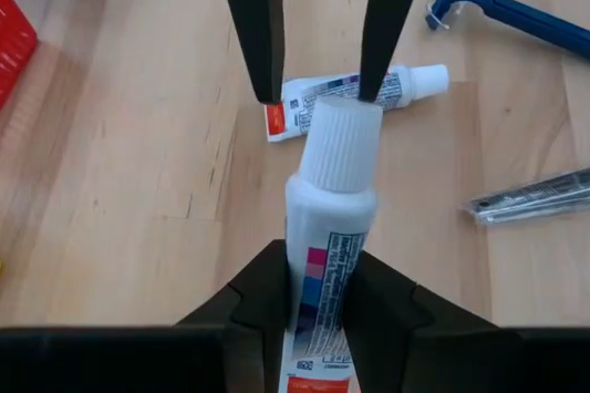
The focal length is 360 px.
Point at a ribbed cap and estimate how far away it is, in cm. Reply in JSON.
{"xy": [339, 156], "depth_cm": 7.7}
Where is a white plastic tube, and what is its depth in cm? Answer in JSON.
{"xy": [332, 199], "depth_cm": 7.9}
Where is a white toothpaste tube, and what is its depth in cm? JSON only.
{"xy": [421, 82], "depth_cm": 18.9}
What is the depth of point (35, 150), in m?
0.230
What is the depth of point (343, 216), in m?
0.079
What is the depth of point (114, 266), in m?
0.200
